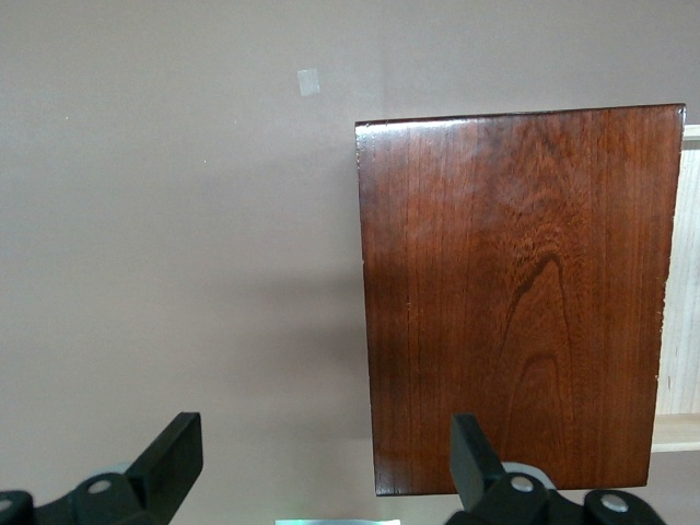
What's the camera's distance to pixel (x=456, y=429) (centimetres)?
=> 13.9 cm
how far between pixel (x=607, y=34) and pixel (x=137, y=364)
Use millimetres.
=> 752 mm
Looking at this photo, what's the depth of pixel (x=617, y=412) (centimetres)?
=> 37.9 cm
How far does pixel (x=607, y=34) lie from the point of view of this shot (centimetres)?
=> 50.4 cm
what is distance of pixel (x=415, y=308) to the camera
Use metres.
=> 0.363 m
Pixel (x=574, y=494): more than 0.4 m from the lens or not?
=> yes
